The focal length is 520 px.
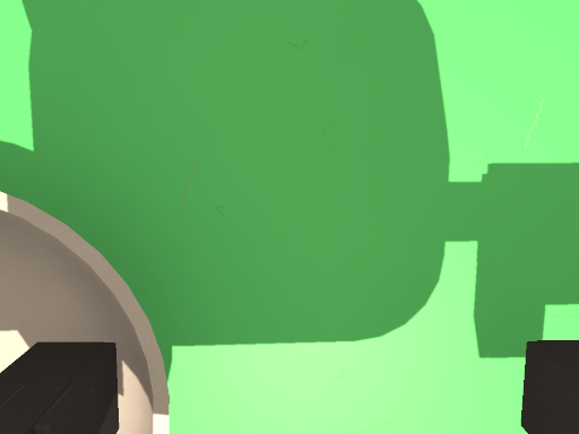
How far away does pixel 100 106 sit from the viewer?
0.107 meters

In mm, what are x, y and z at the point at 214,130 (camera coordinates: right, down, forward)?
(-16, -18, 110)

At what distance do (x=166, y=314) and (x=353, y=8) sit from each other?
0.077 m

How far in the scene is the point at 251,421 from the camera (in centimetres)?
12.0

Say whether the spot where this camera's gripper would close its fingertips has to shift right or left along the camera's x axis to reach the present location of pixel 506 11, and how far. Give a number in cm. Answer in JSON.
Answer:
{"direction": "right", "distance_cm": 4.0}

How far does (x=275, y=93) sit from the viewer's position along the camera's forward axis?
0.359ft

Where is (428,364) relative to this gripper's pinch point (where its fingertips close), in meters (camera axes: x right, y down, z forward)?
(0.026, 0.002, 0.019)

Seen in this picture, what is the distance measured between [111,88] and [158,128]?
0.041ft

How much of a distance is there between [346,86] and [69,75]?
0.058 metres

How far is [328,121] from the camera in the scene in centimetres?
11.1

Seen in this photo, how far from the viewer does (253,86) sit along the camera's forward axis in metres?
0.109

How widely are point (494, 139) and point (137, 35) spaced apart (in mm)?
80

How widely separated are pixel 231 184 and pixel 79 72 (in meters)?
0.038

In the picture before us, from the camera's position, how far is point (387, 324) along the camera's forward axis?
4.67 inches

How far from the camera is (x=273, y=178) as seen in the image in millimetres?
112

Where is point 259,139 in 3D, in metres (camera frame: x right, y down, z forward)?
(-0.006, -0.017, 0.111)

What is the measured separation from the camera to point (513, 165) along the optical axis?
4.54 inches

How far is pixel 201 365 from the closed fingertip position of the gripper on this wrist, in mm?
31

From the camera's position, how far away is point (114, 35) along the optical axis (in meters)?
0.106

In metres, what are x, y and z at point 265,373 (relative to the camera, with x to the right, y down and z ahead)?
(-0.006, 0.036, 0.118)
